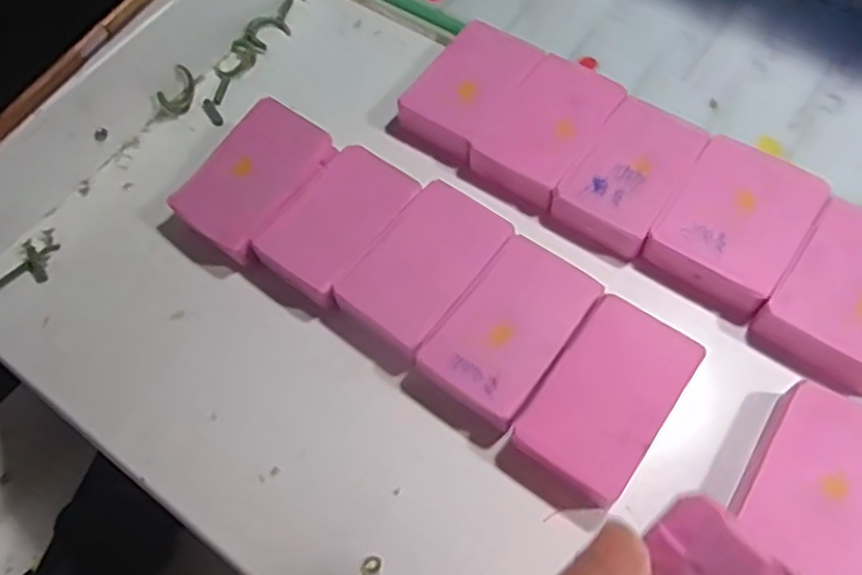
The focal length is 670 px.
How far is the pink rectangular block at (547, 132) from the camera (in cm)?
31.5
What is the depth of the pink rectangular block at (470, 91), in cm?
32.8
